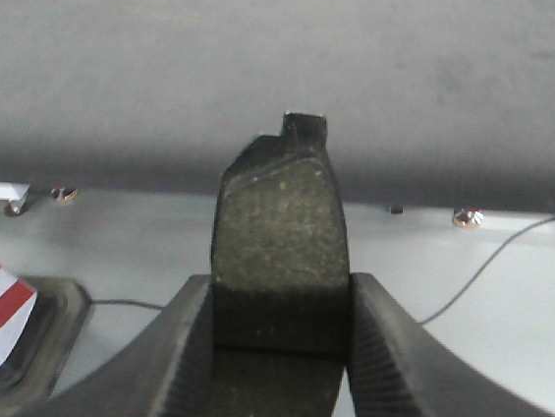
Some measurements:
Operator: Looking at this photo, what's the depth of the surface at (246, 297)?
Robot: The depth is 12.3 centimeters.
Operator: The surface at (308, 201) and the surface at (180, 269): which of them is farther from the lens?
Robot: The surface at (180, 269) is the farther one.
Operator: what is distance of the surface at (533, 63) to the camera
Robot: 56.4 centimeters or so.
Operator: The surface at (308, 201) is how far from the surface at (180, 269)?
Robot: 148.0 centimeters or so.
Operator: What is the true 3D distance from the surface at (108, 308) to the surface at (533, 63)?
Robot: Close to 131.1 centimeters.
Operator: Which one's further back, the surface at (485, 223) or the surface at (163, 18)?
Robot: The surface at (485, 223) is farther.
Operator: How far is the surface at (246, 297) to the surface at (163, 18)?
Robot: approx 67.0 centimeters
